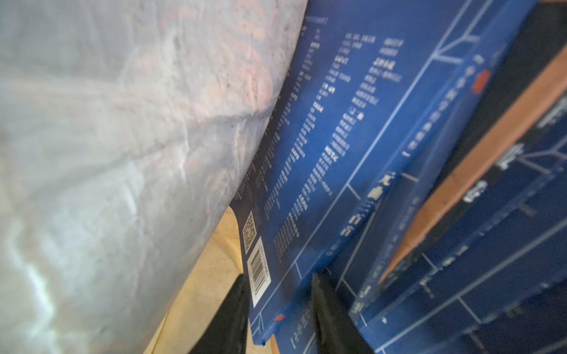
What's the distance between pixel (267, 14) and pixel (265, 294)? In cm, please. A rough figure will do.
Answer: About 14 centimeters, straight-line.
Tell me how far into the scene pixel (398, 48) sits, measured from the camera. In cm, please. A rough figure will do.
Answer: The camera is 7 centimeters from pixel (398, 48).
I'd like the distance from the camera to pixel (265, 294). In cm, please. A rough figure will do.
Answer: 12 centimeters from the camera.
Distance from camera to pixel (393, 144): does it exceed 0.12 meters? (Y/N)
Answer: N
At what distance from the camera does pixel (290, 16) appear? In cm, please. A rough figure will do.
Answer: 11 centimeters from the camera.
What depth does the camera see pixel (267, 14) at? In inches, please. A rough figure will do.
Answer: Approximately 4 inches.
